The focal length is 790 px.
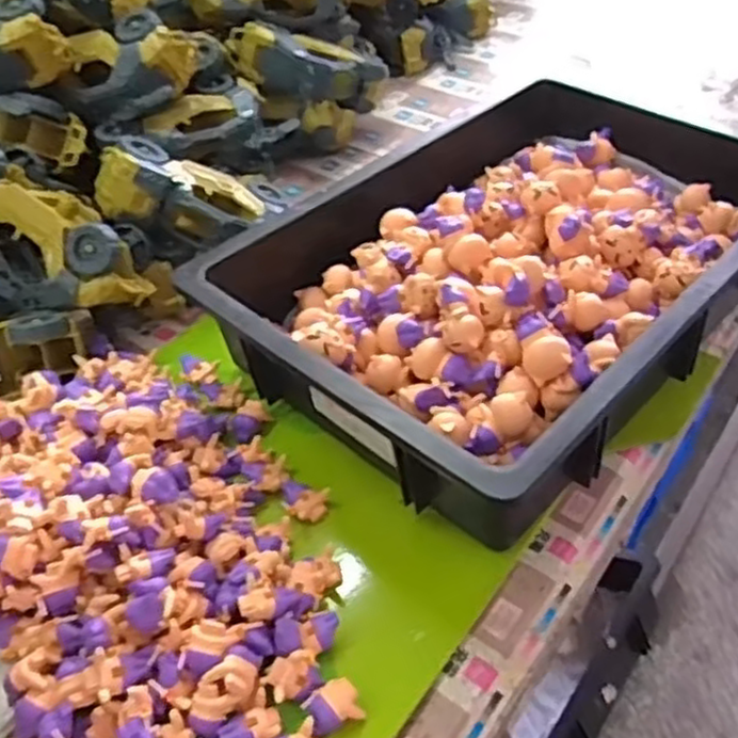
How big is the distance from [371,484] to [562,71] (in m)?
0.660

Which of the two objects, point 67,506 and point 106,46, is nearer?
point 67,506

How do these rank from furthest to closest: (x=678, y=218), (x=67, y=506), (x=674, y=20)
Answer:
1. (x=674, y=20)
2. (x=678, y=218)
3. (x=67, y=506)

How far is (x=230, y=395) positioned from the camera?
0.623 metres

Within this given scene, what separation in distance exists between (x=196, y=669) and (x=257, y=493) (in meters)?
0.131

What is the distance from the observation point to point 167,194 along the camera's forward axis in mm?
668

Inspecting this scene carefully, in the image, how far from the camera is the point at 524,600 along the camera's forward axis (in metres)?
0.486

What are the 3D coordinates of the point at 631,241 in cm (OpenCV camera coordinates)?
(19.9, -9.7, 57.4)

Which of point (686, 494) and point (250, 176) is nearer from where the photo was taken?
point (250, 176)

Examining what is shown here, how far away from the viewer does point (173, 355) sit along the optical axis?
66.3 cm

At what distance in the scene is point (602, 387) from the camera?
0.478m

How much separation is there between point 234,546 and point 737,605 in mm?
990

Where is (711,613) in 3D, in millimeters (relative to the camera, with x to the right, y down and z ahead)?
(534, 377, 1195)

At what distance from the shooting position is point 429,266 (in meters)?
0.585

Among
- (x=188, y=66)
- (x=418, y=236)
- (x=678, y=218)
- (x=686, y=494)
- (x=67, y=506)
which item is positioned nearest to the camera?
(x=67, y=506)

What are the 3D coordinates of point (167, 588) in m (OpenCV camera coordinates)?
(-0.111, 0.123, 0.469)

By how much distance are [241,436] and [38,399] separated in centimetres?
14.2

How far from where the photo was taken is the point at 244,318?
1.796 feet

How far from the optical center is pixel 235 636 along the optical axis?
457 mm

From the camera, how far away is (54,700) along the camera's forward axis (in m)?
0.438

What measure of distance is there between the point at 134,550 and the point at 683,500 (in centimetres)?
108.8

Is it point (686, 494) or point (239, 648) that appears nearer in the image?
point (239, 648)

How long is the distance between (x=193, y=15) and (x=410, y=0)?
0.283 m
